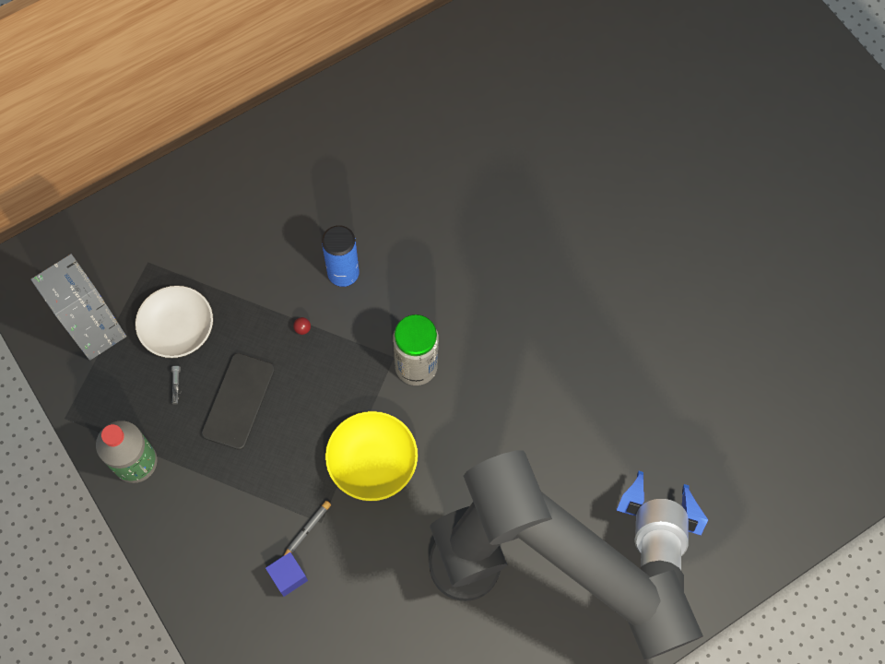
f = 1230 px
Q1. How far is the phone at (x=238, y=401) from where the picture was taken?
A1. About 2.0 meters

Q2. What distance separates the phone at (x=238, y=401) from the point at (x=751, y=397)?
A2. About 0.8 meters

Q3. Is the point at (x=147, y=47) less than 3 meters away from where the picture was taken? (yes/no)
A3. Yes

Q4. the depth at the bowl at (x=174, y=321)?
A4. About 2.0 meters

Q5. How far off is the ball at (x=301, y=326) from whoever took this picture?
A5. About 2.0 meters

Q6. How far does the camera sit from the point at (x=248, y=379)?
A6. About 2.0 meters

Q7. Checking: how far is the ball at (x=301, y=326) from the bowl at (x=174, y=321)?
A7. About 0.2 meters

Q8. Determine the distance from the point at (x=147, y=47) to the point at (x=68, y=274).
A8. About 0.4 meters

